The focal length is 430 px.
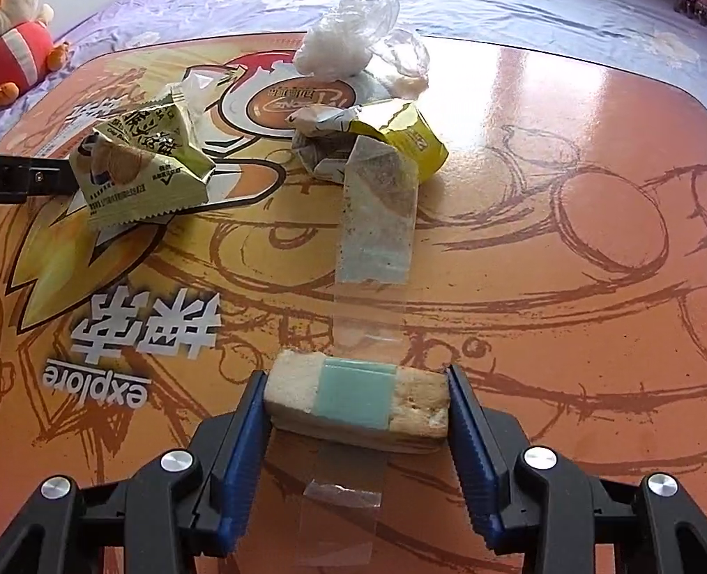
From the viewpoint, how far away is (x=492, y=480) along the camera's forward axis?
7.4 centimetres

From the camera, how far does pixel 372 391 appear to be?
10.7 cm

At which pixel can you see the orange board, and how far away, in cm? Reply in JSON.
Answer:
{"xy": [606, 300], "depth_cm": 14.0}

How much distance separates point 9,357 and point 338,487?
0.499ft

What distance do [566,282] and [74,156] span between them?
0.21m

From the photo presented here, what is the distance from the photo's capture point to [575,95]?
0.22m

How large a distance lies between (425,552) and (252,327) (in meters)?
0.09

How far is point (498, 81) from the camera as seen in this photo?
231 mm

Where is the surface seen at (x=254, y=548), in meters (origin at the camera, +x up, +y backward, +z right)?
(-0.075, -0.103, -0.028)

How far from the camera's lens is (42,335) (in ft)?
0.48

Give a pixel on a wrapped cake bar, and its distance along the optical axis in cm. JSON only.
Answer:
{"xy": [355, 401], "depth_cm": 10.6}

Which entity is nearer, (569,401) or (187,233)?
(569,401)

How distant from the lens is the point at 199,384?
13.4 centimetres

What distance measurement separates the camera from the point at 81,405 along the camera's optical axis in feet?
0.43

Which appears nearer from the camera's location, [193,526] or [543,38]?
[193,526]

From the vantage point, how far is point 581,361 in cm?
12.8

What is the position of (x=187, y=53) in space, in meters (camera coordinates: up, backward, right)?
(0.191, -0.296, -0.138)

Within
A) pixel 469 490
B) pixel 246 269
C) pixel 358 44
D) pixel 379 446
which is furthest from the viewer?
pixel 358 44

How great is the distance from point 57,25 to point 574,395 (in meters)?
1.62

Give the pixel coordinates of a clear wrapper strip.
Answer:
(379, 223)
